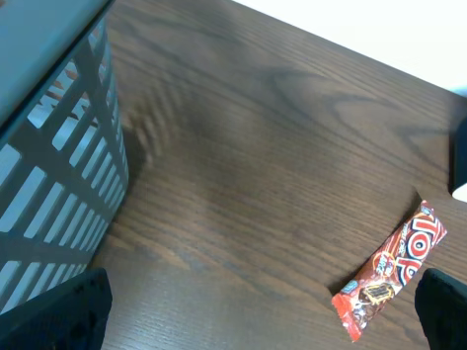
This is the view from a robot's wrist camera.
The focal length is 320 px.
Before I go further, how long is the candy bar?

163mm.

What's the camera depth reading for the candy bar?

345mm.

